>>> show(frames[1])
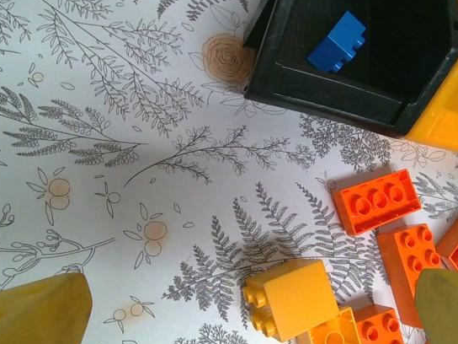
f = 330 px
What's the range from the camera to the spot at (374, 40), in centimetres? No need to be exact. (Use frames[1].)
26 cm.
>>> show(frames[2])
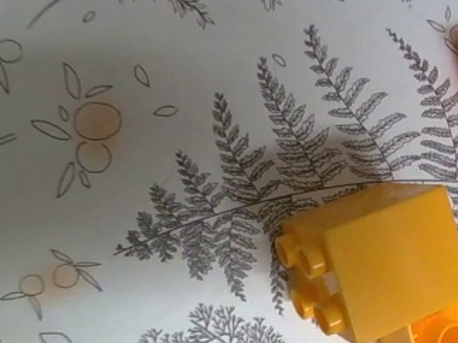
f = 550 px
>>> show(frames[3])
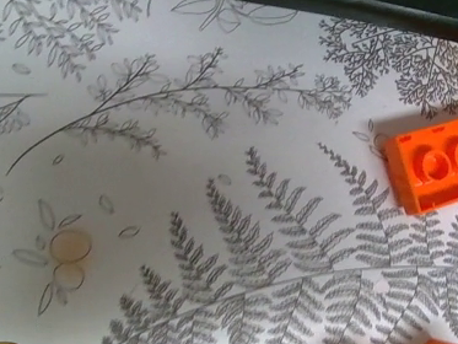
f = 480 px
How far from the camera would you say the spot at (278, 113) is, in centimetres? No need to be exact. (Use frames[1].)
24 cm.
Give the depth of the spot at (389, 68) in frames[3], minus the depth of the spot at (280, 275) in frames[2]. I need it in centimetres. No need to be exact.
3 cm.
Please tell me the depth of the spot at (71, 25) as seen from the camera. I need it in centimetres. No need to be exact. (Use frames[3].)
17 cm.
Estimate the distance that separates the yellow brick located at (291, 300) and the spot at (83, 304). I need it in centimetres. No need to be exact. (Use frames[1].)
11 cm.
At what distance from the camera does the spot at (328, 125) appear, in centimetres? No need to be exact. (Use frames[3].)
19 cm.
